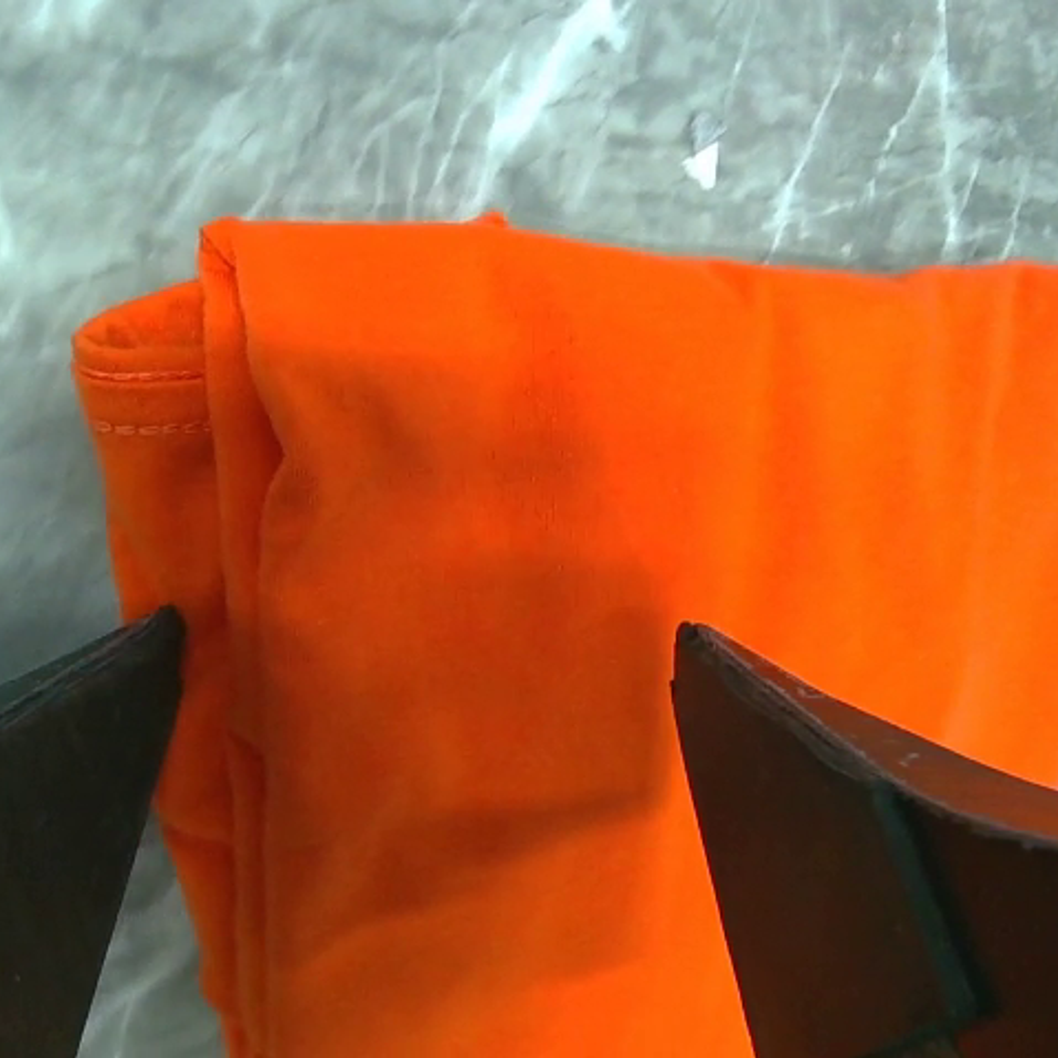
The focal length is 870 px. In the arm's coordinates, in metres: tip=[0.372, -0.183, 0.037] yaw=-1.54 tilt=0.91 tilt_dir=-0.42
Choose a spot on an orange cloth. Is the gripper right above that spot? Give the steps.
Orange cloth: pixel (431, 473)
Going straight down, the gripper lands at: (422, 638)
Gap right in the picture ≈ -0.001 m
Gap up in the picture ≈ 0.028 m
Picture right, in the arm's axes = (cos(yaw), sin(yaw)) = (cos(-1.54), sin(-1.54)) = (0.031, -1.000)
Picture up, in the arm's axes = (-sin(yaw), cos(yaw)) = (1.000, 0.031)
Move = gap right × picture right + gap up × picture up = -0.001 × (0.031, -1.000) + 0.028 × (1.000, 0.031) = (0.028, 0.002) m
Goal = tip + move = (0.372, -0.183) + (0.028, 0.002) = (0.400, -0.181) m
Distance to move = √(0.028² + 0.002²) = 0.028 m
Lined up (within 0.02 m)? 0.028 ≥ 0.02, so no
